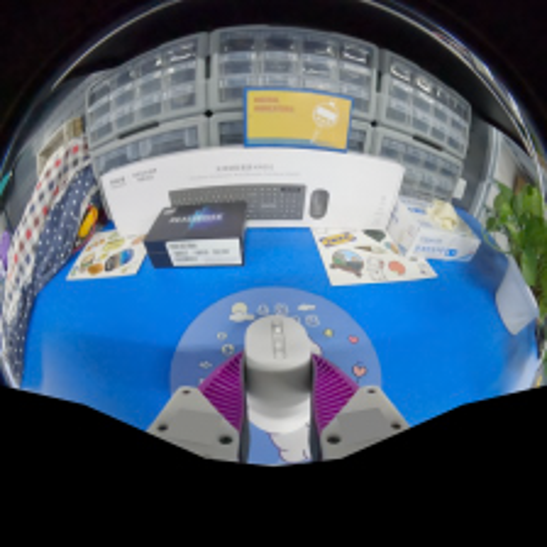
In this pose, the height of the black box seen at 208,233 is 0.054 m.
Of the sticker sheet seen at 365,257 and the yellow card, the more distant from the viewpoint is the sticker sheet.
